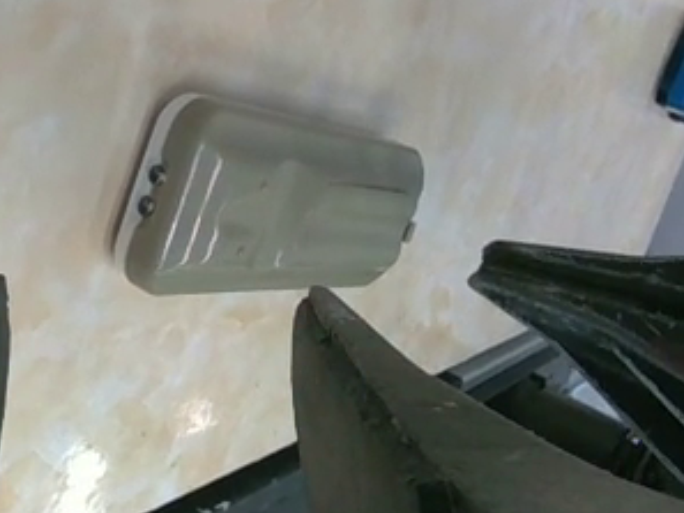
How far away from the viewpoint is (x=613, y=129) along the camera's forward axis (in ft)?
1.92

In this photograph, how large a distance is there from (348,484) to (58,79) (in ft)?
0.42

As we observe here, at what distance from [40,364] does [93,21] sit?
3.36 inches

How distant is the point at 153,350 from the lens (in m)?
0.28

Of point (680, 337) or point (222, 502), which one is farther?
point (222, 502)

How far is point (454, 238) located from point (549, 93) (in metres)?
0.08

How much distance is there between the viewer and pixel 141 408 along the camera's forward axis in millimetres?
283

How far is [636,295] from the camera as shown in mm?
253

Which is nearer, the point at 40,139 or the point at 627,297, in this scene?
the point at 40,139

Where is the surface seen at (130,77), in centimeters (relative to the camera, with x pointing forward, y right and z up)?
(22.0, -4.8, 4.1)

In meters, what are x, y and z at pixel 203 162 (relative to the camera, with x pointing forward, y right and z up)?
(0.230, -0.032, 0.022)

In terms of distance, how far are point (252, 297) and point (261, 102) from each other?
68mm

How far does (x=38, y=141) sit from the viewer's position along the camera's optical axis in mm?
203

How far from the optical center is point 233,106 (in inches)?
9.50

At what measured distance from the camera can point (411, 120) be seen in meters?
0.35

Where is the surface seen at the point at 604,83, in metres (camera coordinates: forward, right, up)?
(0.534, 0.130, 0.089)

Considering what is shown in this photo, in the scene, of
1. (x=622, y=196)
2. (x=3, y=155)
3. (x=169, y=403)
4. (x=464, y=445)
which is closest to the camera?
(x=464, y=445)

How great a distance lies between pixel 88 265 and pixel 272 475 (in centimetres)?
17.1

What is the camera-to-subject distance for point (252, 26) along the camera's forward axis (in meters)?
0.25

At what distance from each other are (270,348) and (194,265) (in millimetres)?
101

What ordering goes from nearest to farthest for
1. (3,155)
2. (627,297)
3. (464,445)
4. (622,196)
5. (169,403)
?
1. (464,445)
2. (3,155)
3. (627,297)
4. (169,403)
5. (622,196)

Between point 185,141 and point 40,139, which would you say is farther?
point 185,141

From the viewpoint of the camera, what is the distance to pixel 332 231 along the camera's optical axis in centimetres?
28.7
